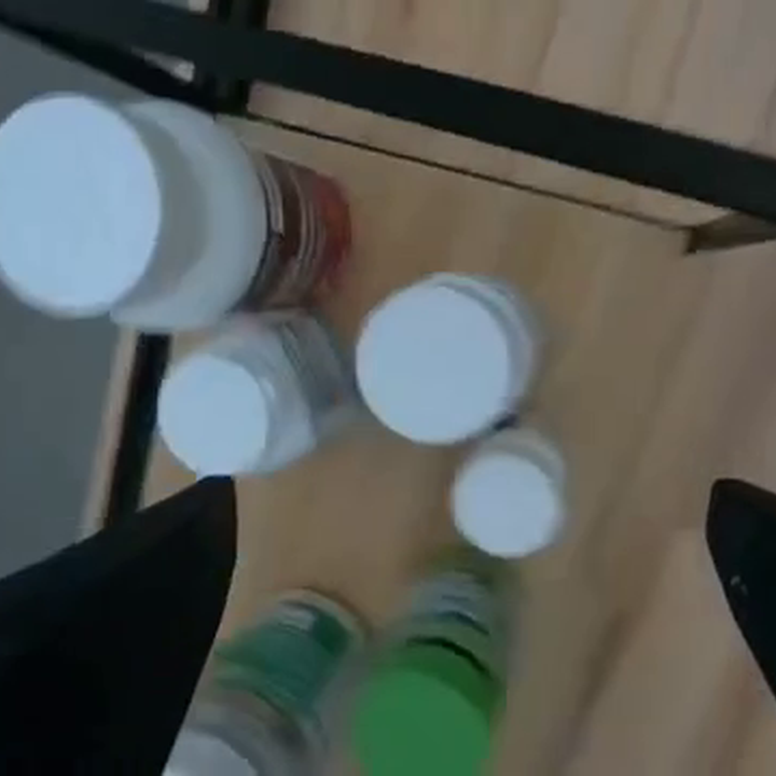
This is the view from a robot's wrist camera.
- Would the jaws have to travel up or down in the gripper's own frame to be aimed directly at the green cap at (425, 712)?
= down
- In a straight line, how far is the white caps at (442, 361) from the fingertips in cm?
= 8.0
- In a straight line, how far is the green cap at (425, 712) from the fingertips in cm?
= 11.5
